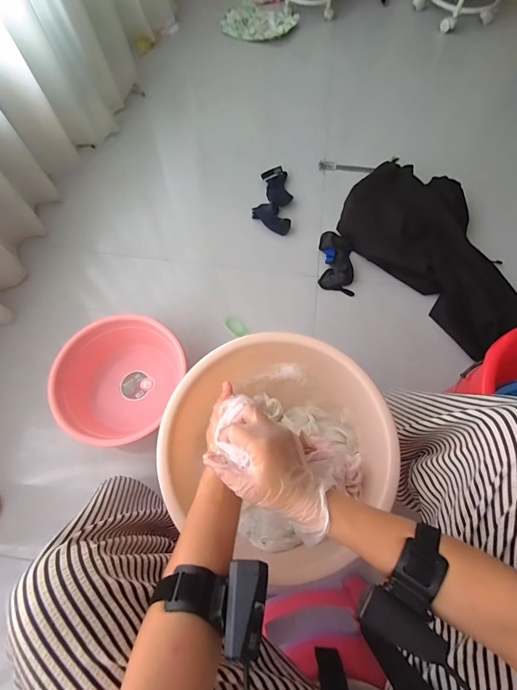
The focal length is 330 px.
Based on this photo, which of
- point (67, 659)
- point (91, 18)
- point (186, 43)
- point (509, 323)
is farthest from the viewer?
point (186, 43)

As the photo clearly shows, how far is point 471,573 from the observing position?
0.28 m

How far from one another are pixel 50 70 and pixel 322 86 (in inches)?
46.83

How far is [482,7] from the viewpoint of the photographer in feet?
4.79

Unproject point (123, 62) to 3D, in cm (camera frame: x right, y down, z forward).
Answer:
(-47.7, -99.9, 116.9)

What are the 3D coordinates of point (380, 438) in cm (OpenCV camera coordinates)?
(17.5, 13.5, 47.5)

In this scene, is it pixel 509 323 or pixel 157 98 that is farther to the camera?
pixel 157 98

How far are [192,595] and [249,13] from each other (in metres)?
2.03

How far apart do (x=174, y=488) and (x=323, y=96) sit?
6.106 feet

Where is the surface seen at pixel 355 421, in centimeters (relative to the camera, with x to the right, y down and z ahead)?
(15.5, 12.2, 52.6)

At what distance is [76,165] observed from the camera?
1121 mm

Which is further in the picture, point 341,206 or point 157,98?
point 157,98

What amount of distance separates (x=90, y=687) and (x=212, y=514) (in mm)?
157

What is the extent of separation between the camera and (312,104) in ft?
5.34

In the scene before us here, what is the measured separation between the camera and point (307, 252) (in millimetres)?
997

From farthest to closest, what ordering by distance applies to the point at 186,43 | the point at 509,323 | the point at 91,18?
the point at 186,43, the point at 91,18, the point at 509,323

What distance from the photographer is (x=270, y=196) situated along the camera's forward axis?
107.6cm

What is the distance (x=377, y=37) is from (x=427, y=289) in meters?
1.43

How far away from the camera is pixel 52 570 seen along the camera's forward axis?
0.31m

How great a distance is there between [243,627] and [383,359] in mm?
765

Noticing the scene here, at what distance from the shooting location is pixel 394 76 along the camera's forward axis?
155.2 centimetres

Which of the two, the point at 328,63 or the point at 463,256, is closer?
the point at 463,256

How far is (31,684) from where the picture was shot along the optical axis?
27.2 centimetres
